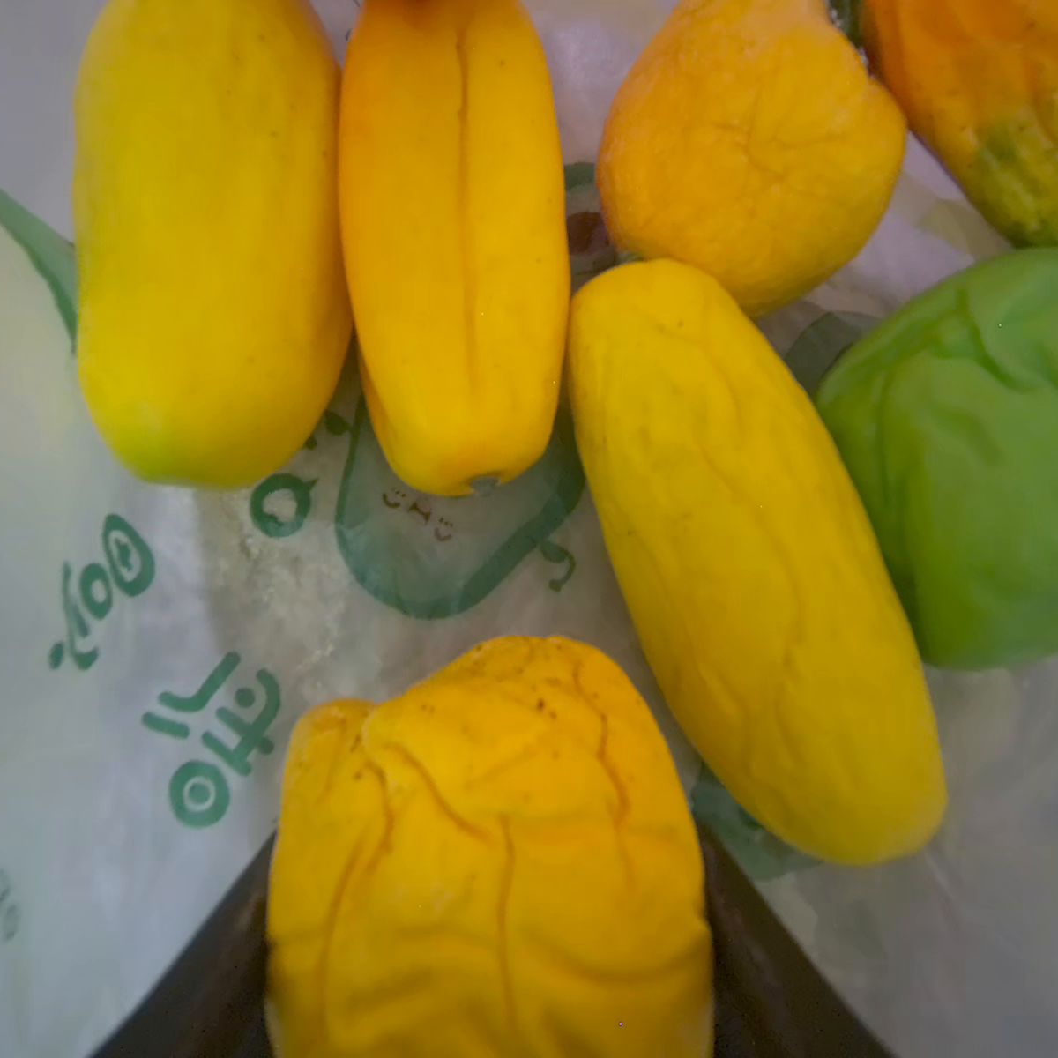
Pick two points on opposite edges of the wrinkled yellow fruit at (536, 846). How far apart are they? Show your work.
Actual size: about 5.1 cm
Opposite edges: (275, 846), (699, 846)
Size in the image = 699 - 275 = 424 px
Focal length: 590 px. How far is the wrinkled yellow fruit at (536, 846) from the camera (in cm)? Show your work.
Depth = focal length * actual size / size in the image = 590 * 5.1 / 424 = 7.1 cm
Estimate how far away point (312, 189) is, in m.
0.117
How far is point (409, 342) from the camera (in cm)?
11.2
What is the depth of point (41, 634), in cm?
13.1
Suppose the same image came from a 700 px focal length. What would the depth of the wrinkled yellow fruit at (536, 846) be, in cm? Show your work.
Depth = focal length * actual size / size in the image = 700 * 5.1 / 424 = 8.4 cm
